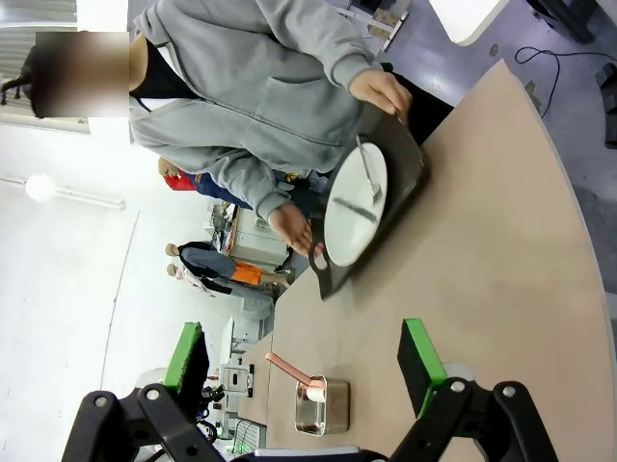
whether the spot at (x=270, y=268) is farther from the viewer than the spot at (x=452, y=65)
Answer in JSON.

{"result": true}

I need the actual distance from the spot at (x=303, y=397) to the spot at (x=503, y=30), not the on-screen one. Answer in cm. Answer in JSON.

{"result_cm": 180}

Say the depth of the spot at (x=503, y=30). Answer in cm. Answer in JSON.

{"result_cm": 133}

From where the camera is, is the spot at (x=250, y=167) the more distant one compared to the spot at (x=303, y=397)? Answer in JSON.

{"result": true}

Using depth, how far is the spot at (x=250, y=167) from the spot at (x=170, y=423) (cm)? Answer in JSON.

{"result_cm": 84}

